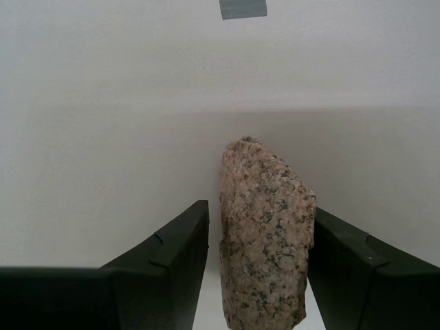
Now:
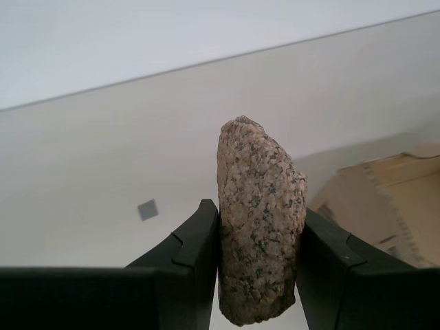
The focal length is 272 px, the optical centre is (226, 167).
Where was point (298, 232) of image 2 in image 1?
on the gripper
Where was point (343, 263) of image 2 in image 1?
on the gripper
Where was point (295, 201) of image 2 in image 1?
moved
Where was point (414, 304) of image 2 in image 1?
on the gripper
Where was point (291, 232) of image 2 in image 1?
on the gripper
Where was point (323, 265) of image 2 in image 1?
on the gripper
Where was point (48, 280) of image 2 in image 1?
on the gripper
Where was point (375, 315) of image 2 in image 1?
on the gripper
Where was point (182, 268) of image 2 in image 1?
on the gripper
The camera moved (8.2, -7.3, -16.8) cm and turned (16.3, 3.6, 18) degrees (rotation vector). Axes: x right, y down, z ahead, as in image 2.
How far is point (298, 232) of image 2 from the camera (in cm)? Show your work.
Match in image 1: it moves with the camera, so can't triangulate
Depth by eye: about 7.6 cm
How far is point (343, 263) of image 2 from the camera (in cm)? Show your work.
Match in image 1: it moves with the camera, so can't triangulate
Depth by eye: about 6.0 cm
